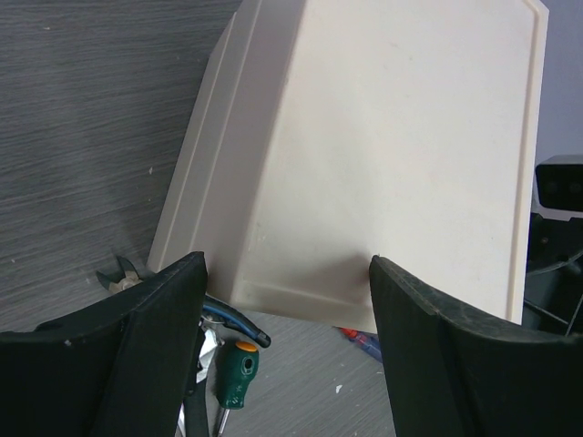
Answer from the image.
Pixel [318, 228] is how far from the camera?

139 mm

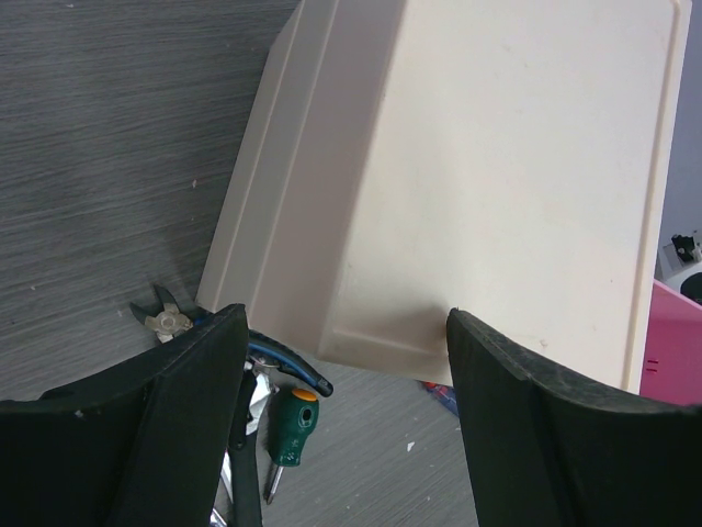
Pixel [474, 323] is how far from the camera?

124 mm

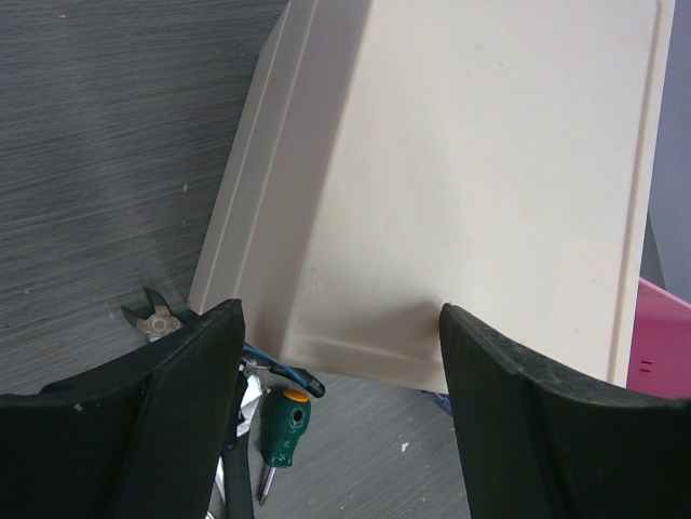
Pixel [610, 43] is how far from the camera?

207 mm

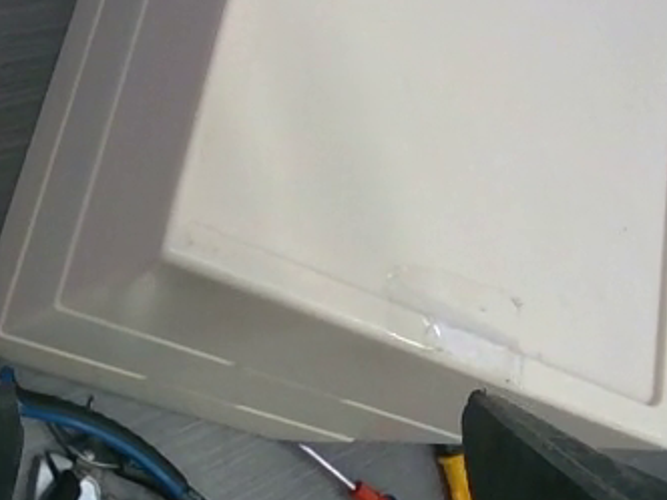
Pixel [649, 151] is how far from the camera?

258 mm

